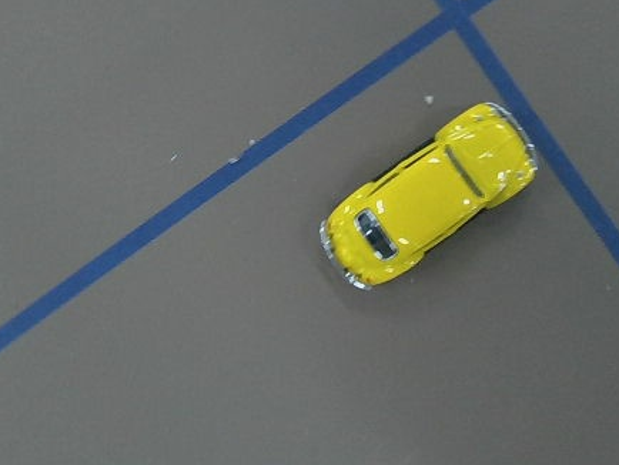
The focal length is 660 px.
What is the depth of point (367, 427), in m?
0.316
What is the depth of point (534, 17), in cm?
31.7
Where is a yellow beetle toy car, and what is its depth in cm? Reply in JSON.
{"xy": [477, 161], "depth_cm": 29.8}
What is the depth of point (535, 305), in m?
0.315
